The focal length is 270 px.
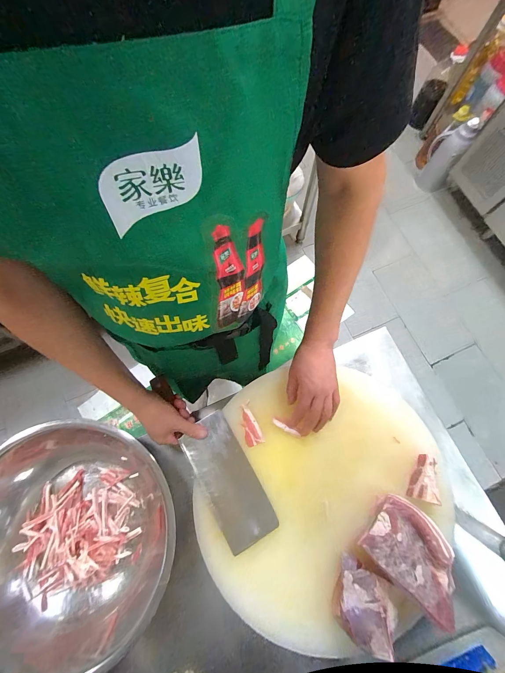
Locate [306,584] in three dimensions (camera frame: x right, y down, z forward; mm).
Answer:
(86, 397, 439)

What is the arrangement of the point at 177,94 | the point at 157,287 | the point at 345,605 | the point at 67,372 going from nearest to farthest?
the point at 177,94 < the point at 157,287 < the point at 345,605 < the point at 67,372

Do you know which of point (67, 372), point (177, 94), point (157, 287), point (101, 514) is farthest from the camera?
point (67, 372)

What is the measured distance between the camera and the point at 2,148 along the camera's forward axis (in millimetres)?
152

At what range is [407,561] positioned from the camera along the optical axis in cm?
42.0

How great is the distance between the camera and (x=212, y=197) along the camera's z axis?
22.4 centimetres

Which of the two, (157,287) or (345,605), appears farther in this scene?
(345,605)

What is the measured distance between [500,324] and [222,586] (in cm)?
186.7

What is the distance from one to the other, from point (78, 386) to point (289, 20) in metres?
1.89

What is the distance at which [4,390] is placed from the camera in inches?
59.08

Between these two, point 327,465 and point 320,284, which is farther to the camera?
point 327,465

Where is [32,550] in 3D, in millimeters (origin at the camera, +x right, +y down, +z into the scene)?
(-421, 410, 525)

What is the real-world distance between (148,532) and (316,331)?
0.49m

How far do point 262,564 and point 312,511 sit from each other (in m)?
0.12

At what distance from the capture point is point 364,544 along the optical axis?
1.413 ft

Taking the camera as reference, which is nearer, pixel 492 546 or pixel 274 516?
pixel 274 516

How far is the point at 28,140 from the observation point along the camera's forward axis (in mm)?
155

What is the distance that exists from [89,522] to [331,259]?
64.7cm

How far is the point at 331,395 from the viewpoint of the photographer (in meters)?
0.49

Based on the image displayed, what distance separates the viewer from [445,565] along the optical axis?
16.71 inches

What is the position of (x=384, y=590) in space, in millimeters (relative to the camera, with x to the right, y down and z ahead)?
(208, 401, 433)

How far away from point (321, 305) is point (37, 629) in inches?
29.09

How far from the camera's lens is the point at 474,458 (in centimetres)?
132.7
